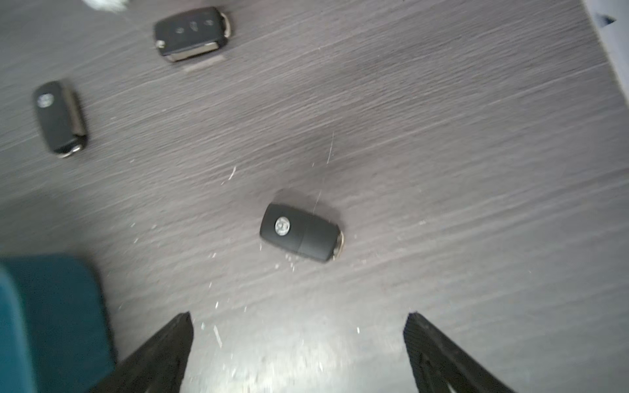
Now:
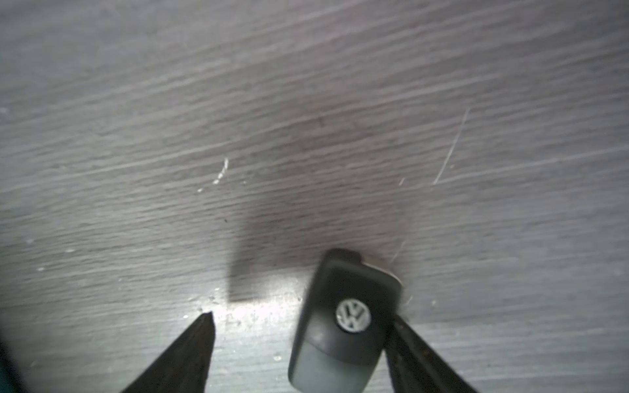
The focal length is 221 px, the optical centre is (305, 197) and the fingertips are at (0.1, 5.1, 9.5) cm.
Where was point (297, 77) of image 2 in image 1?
[263, 129]
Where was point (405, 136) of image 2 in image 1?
[310, 145]
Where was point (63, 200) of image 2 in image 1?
[154, 199]
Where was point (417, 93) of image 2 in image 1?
[311, 128]
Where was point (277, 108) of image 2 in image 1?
[255, 142]
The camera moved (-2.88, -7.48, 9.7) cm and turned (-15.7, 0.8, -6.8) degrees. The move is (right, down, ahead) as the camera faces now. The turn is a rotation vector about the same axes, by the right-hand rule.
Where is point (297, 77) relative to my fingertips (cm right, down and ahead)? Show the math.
Match in image 1: (263, 129)
Lens distortion: small
Corrected for the turn = (263, 129) rotated by (15.7, -0.8, 6.8) degrees = (267, 49)
Disparity in x = 267 − 297 = -30 px
Pixels from centre = 267 − 305 = -38 px
Depth = (focal length × move right − pixels from centre × move ahead) ÷ disparity = (221 × (-2.88) − (-38) × 9.7) ÷ (-30) = (-636.48 − (-368.6)) ÷ (-30) = -267.88 ÷ (-30) = 8.9 cm
Right of the camera ≈ -0.3 cm
Down from the camera ≈ -4.5 cm
From the fingertips = (right, down, depth) − fingertips = (-0.3, -4.5, 8.9) − (0.1, 5.1, 9.5) = (-0.4, -9.6, -0.6) cm
Is that point where the fingertips would close? no
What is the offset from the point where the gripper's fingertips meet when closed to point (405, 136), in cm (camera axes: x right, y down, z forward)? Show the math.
Match in image 1: (310, 145)
Lens distortion: small
Corrected for the turn = (310, 145) rotated by (15.7, -0.8, 6.8) degrees = (318, 76)
Disparity in x = 318 − 405 = -87 px
Pixels from centre = 318 − 305 = 13 px
Depth = (focal length × move right − pixels from centre × move ahead) ÷ disparity = (221 × (-2.88) − 13 × 9.7) ÷ (-87) = (-636.48 − 126.1) ÷ (-87) = -762.58 ÷ (-87) = 8.8 cm
Right of the camera = (x − centre x) × depth ÷ focal length = (405 − 305) × 8.8 ÷ 221 = 4.0 cm
Down from the camera = (y − centre y) × depth ÷ focal length = (136 − 197) × 8.8 ÷ 221 = -2.4 cm
From the fingertips = (right, down, depth) − fingertips = (4.0, -2.4, 8.8) − (0.1, 5.1, 9.5) = (3.9, -7.5, -0.7) cm
Is that point where the fingertips would close? no
